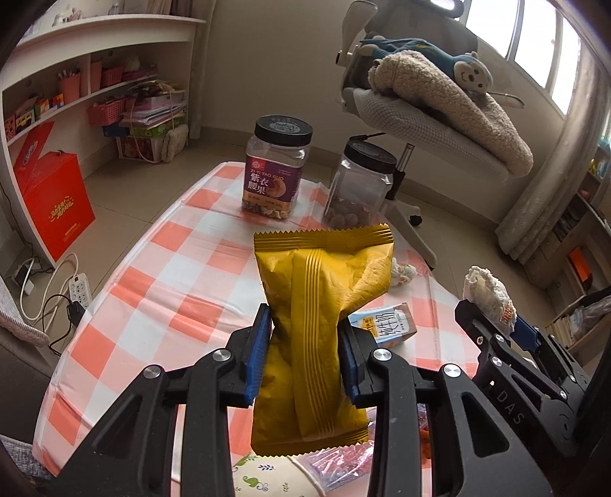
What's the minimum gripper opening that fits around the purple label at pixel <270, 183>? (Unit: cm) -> Roughly 9.1 cm
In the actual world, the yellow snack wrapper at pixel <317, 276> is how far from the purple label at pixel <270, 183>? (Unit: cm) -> Roughly 30.6 cm
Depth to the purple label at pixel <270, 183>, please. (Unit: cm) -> Roughly 37.3 cm
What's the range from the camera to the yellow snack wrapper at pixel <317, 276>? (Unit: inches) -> Roughly 3.9 in
